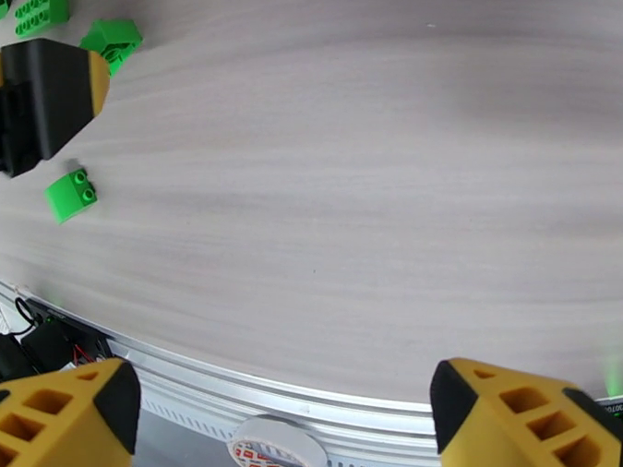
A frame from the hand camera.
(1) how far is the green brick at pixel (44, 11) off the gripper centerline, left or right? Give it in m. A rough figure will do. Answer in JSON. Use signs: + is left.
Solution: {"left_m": 0.19}
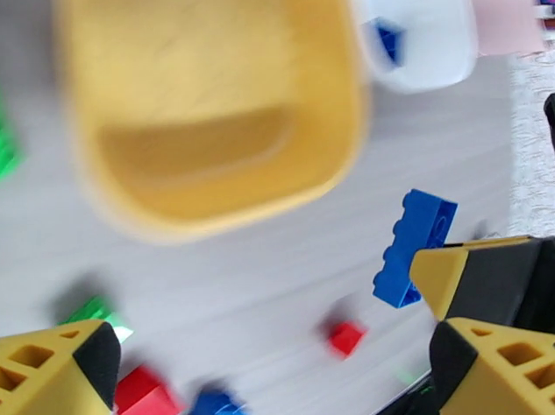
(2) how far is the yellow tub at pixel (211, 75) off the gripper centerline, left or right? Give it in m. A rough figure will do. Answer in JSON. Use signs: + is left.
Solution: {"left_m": 0.03}
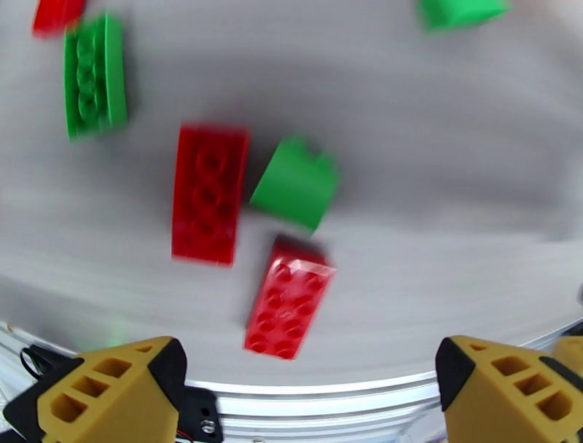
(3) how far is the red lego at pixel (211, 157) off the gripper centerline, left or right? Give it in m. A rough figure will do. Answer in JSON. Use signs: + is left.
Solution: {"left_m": 0.04}
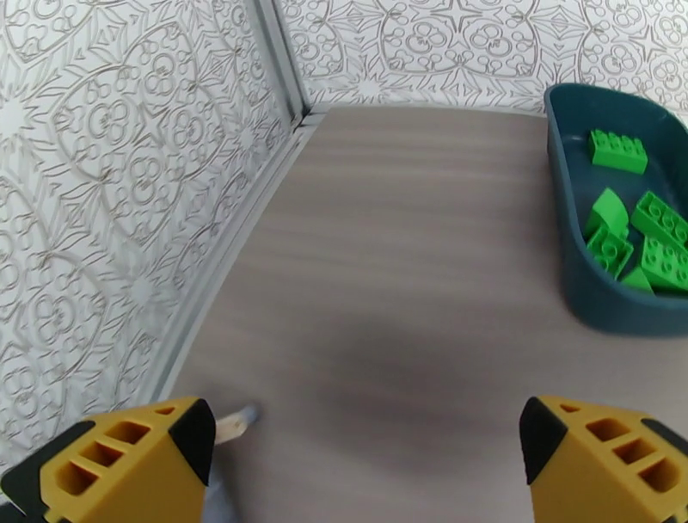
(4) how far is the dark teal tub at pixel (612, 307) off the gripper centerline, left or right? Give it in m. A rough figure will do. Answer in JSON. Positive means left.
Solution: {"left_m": -0.14}
